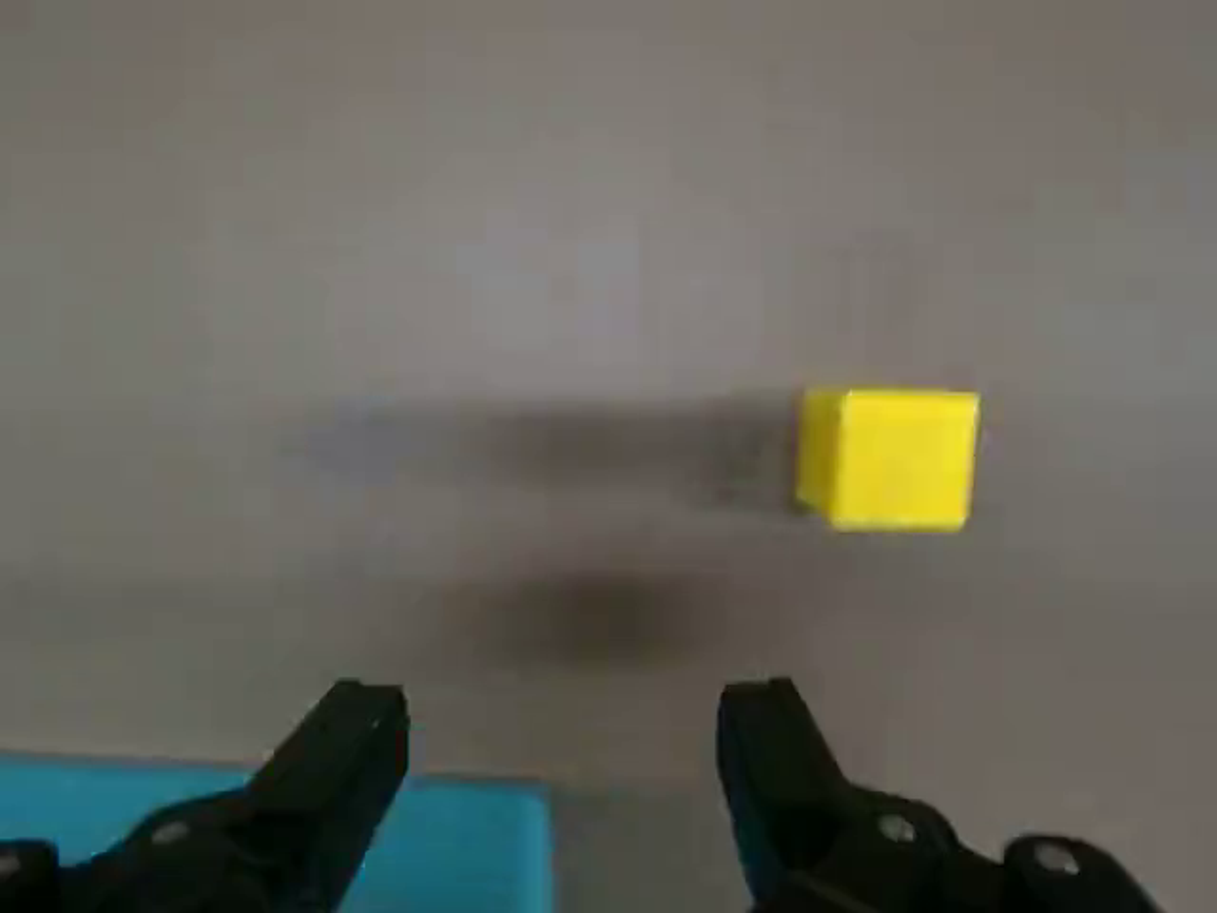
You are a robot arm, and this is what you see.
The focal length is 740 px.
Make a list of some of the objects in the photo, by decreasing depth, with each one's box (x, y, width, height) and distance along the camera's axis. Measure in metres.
1. blue plastic tray: [0, 757, 553, 156], 0.272 m
2. yellow cube: [797, 390, 182, 141], 0.265 m

